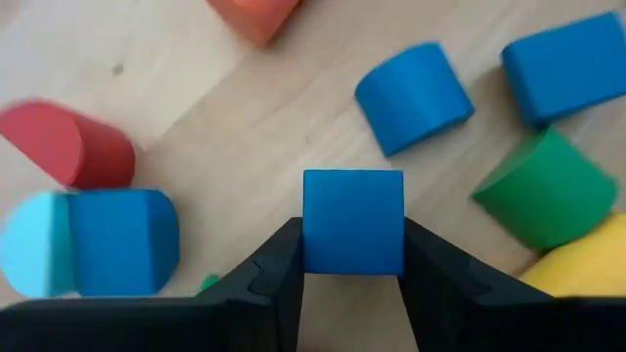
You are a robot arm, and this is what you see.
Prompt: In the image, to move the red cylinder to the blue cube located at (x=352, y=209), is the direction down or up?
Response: down

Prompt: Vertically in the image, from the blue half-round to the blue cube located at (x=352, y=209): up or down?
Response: down

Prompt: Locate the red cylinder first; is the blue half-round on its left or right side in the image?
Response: right

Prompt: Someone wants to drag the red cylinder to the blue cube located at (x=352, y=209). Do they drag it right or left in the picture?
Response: right

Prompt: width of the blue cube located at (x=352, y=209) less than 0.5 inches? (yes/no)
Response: no

